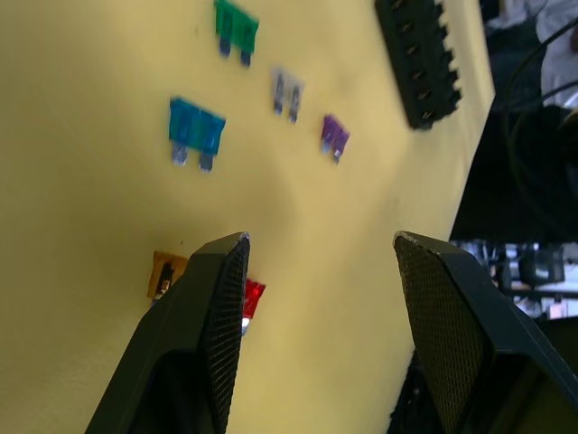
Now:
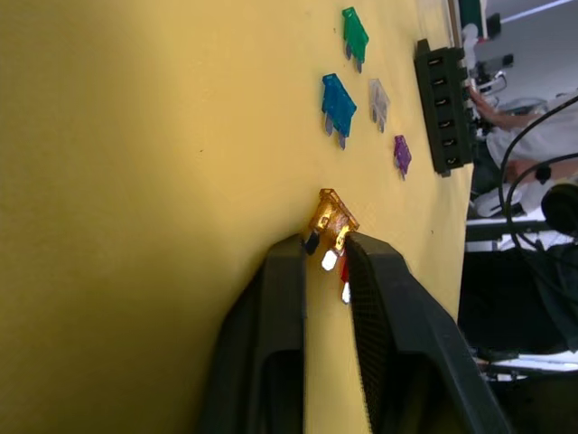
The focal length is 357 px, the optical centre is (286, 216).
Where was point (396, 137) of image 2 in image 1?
[324, 117]
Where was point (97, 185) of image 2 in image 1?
out of view
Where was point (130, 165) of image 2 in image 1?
out of view
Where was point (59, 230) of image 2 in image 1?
out of view
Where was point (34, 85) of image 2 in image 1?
out of view
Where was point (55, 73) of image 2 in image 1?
out of view
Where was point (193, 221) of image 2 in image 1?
out of view
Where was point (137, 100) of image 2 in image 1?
out of view
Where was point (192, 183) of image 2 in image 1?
out of view
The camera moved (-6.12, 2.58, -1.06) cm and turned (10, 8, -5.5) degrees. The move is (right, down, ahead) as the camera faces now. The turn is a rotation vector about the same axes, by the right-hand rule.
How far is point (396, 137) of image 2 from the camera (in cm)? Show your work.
Same point in image 1: (324, 117)
Lens distortion: small
With the camera's turn undone = (324, 117) rotated by (-10, -8, 5.5) degrees = (280, 184)
Parallax in x = 280 - 396 = -116 px
Pixels from centre = 280 - 286 = -6 px
Depth = (focal length × move right - pixels from centre × move ahead) / parallax = (357 × (-6.12) - (-6) × (-1.06)) / (-116) = (-2184.84 - 6.36) / (-116) = -2191.2 / (-116) = 18.9 cm
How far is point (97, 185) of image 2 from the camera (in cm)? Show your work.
Same point in image 1: out of view, so can't triangulate
Depth ≈ 5.4 cm
